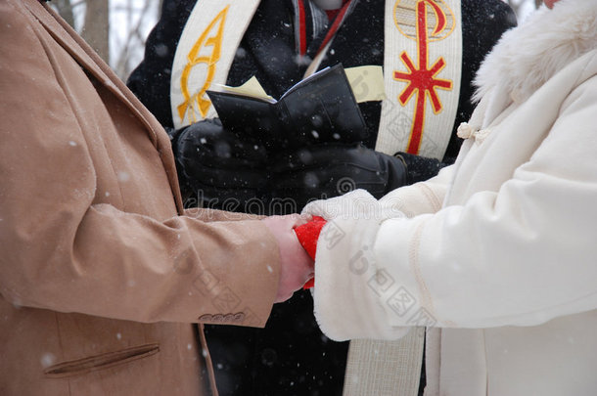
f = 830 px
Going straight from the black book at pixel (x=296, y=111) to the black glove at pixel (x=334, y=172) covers 11.1 centimeters.
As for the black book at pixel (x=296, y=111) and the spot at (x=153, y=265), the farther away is the black book at pixel (x=296, y=111).
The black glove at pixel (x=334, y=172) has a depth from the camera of 113.8 centimeters.
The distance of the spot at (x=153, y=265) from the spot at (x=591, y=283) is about 44.3 centimeters.
